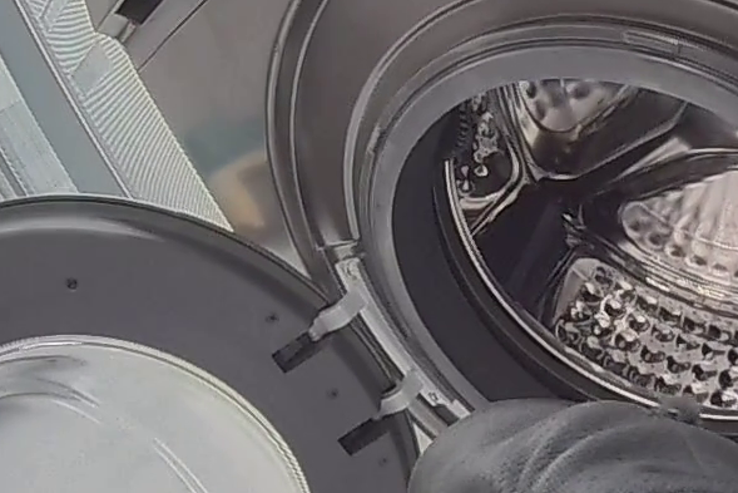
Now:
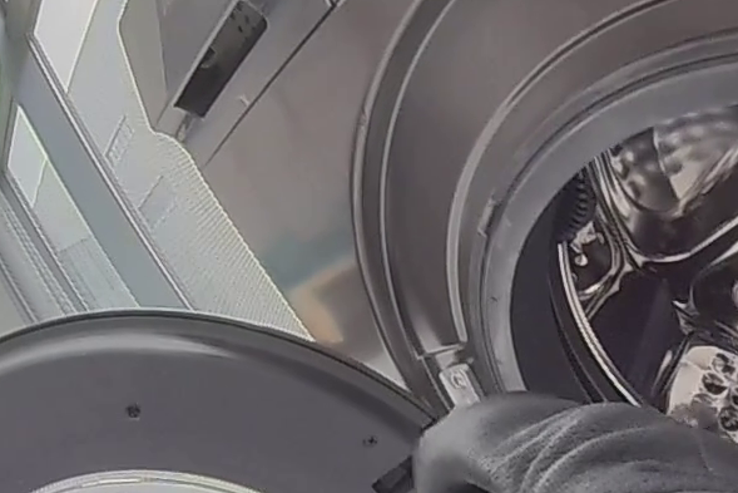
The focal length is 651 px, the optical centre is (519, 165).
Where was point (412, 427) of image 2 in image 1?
[309, 308]
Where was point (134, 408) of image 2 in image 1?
[72, 282]
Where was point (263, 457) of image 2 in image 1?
[181, 327]
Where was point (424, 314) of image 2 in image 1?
[327, 212]
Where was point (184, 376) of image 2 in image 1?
[118, 255]
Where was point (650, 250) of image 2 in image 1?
[547, 166]
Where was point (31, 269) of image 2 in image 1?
out of view
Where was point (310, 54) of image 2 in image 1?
out of view
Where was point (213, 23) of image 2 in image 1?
out of view
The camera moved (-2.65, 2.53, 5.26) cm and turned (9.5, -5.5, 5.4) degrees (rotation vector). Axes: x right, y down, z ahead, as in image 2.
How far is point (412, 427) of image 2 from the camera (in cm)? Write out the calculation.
Match in image 1: (309, 308)
Lens distortion: too large to triangulate
Estimated depth ≈ 34.3 cm
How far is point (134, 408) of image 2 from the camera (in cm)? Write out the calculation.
Match in image 1: (72, 282)
Lens distortion: too large to triangulate
Estimated depth ≈ 30.0 cm
